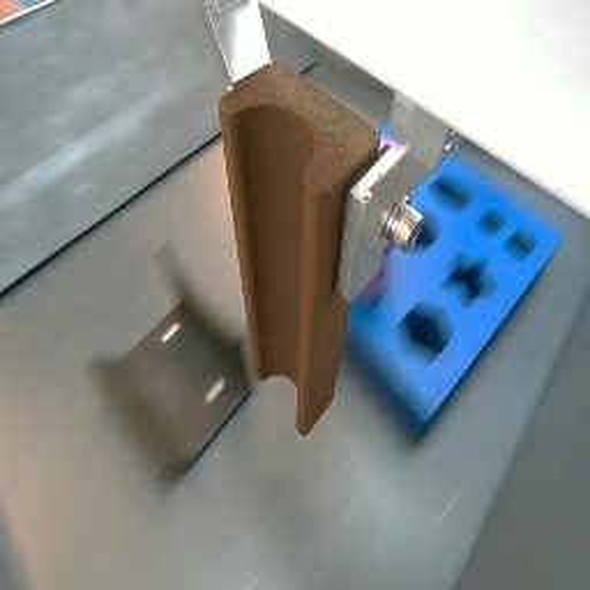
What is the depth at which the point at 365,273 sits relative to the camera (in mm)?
126

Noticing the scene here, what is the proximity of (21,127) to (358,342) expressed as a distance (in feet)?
1.481

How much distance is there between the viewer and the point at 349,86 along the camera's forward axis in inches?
24.36

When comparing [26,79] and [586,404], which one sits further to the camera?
[26,79]

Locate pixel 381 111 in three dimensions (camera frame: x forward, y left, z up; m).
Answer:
(0.579, -0.151, 0.222)

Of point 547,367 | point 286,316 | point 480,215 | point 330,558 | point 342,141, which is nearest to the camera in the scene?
point 342,141

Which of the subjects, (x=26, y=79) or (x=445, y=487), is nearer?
(x=445, y=487)

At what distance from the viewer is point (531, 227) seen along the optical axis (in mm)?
378

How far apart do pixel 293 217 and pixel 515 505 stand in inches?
10.66

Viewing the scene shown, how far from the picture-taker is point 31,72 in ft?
1.474

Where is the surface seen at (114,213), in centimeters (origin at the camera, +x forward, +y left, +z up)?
(48.9, 23.8, 8.4)

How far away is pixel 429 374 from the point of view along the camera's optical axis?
0.998 feet

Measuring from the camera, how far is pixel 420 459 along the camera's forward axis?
1.053 feet

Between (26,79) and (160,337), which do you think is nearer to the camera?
(160,337)

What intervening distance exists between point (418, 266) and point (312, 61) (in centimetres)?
42.5

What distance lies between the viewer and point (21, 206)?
43.7 centimetres

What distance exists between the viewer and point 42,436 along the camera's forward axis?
1.133 ft

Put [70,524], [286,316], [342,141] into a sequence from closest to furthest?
[342,141] → [286,316] → [70,524]

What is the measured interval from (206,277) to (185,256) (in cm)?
4.0

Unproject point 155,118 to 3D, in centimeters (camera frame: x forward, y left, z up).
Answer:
(51.4, 19.1, 19.0)

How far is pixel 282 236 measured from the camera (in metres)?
0.151

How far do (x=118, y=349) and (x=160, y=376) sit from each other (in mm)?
63

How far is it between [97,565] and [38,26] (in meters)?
0.483
